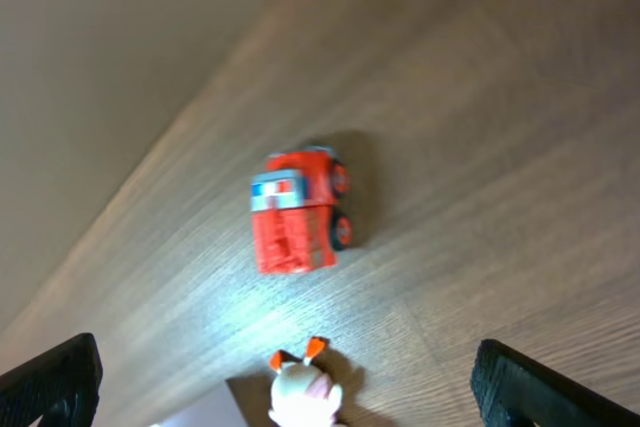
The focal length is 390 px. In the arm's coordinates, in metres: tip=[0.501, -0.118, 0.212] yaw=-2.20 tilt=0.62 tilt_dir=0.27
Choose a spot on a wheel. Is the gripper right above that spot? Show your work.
Wheel: at (339, 221)
Going straight down, the gripper lands at: (438, 243)
Gap right in the picture: about -0.074 m
Gap up in the picture: about 0.014 m
Picture right, in the arm's axes = (cos(yaw), sin(yaw)) = (cos(-2.20), sin(-2.20)) = (-0.589, -0.808)
Picture up, in the arm's axes = (-sin(yaw), cos(yaw)) = (0.808, -0.589)
Move = gap right * picture right + gap up * picture up = -0.074 * (-0.589, -0.808) + 0.014 * (0.808, -0.589) = (0.055, 0.052) m
Target = tip + move = (0.501, -0.118) + (0.055, 0.052) = (0.556, -0.066) m
Distance to move = sqrt(0.055^2 + 0.052^2) = 0.076 m
Lined up (within 0.02 m)? 0.076 >= 0.02, so no
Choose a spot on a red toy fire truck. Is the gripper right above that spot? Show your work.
Red toy fire truck: at (302, 229)
Going straight down, the gripper lands at: (438, 243)
Gap right in the picture: about -0.083 m
Gap up in the picture: about 0.012 m
Picture right, in the arm's axes = (cos(yaw), sin(yaw)) = (cos(-2.20), sin(-2.20)) = (-0.589, -0.808)
Picture up, in the arm's axes = (-sin(yaw), cos(yaw)) = (0.808, -0.589)
Move = gap right * picture right + gap up * picture up = -0.083 * (-0.589, -0.808) + 0.012 * (0.808, -0.589) = (0.059, 0.060) m
Target = tip + move = (0.501, -0.118) + (0.059, 0.060) = (0.560, -0.058) m
Distance to move = sqrt(0.059^2 + 0.060^2) = 0.084 m
Lined up (within 0.02 m)? 0.084 >= 0.02, so no
